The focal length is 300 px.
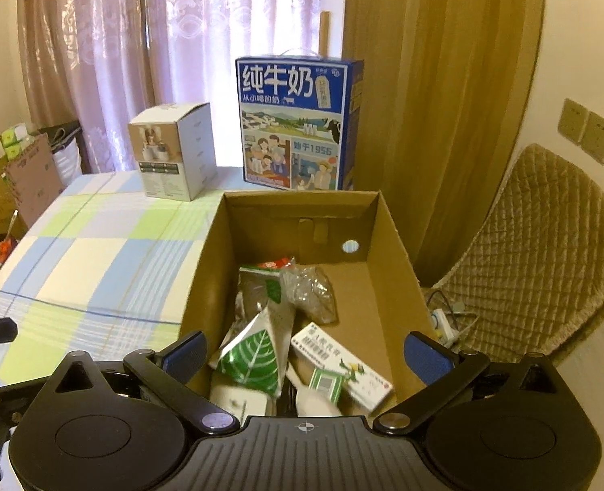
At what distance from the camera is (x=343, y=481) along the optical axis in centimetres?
3.9

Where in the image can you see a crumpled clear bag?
(309, 290)

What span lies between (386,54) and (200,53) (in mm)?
1075

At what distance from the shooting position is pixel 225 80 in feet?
4.156

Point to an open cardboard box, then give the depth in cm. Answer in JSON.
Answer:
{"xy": [391, 240], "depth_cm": 33.9}

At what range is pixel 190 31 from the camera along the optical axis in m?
1.095

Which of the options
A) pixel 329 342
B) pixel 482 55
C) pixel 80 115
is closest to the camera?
pixel 329 342

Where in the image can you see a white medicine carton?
(342, 365)

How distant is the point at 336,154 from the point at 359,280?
0.760ft

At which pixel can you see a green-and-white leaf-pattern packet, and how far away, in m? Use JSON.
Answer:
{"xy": [253, 357], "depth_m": 0.290}

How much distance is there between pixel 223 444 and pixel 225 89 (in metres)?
1.522

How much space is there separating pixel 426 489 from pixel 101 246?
23.94 inches

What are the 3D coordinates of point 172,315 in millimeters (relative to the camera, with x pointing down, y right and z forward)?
(96, -179, 385)

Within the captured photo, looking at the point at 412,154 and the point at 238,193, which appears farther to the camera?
the point at 412,154

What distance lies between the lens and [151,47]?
3.539 ft

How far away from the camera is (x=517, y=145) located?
2.048 feet

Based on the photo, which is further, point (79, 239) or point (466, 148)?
point (466, 148)

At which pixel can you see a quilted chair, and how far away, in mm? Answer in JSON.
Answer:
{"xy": [536, 248], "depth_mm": 505}

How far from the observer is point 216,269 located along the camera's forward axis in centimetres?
34.6

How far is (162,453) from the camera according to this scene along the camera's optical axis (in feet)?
0.136

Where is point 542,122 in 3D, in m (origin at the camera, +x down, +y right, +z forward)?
(-0.306, 0.575, 0.516)

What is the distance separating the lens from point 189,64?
1.204 metres
